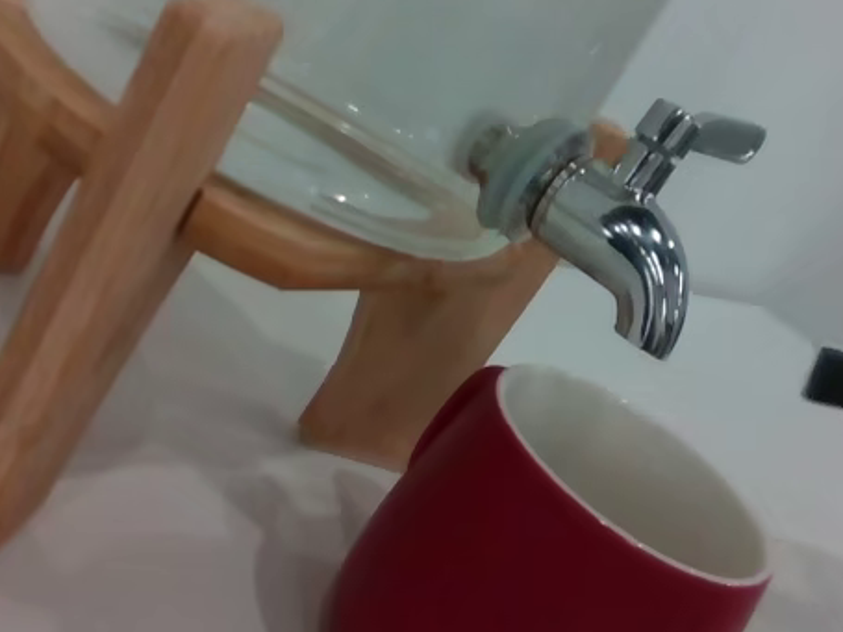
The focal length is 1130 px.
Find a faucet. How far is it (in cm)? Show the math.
Pixel: (591, 210)
Endpoints: (471, 138), (673, 226)
Size in pixels = √((673 − 471)² + (226 − 138)²) = 220 px
Actual size ≈ 5.1 cm
Depth = focal length × actual size ÷ size in pixels = 1130 × 5.1 ÷ 220 = 26.2 cm
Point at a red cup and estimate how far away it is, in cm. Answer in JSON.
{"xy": [558, 568], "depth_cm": 23.2}
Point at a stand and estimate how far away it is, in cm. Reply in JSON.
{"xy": [150, 206], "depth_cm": 21.4}
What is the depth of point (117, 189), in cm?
20.8
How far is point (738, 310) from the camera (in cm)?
85.5
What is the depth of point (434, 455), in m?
0.269
